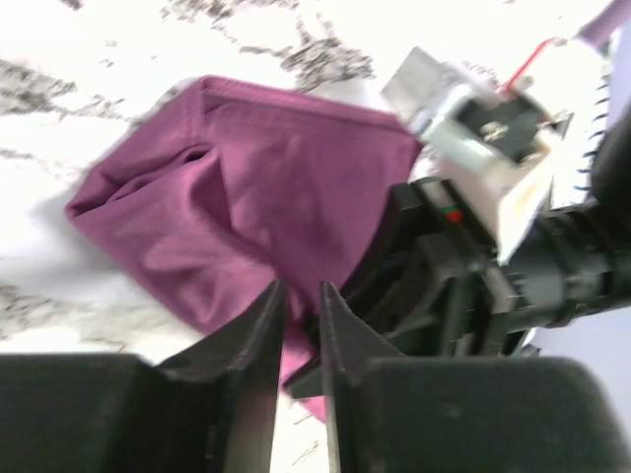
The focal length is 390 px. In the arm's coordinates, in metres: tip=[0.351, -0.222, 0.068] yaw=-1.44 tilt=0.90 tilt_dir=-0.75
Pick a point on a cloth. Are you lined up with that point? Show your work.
Cloth: pixel (250, 184)
Spot straight below the gripper: (242, 260)
Error right in the image ~ 0.016 m
Error up in the image ~ 0.031 m
Image right, in the arm's axes = (cos(yaw), sin(yaw)) = (cos(-1.44), sin(-1.44)) = (0.130, -0.991)
Image up, in the arm's axes = (-sin(yaw), cos(yaw)) = (0.991, 0.130)
Move = error right * image right + error up * image up = 0.016 * (0.130, -0.991) + 0.031 * (0.991, 0.130) = (0.033, -0.012) m
Goal = tip + move = (0.351, -0.222) + (0.033, -0.012) = (0.384, -0.234) m
Length of the move = sqrt(0.033**2 + (-0.012)**2) = 0.035 m
Lined up (within 0.02 m)? 0.035 >= 0.02, so no
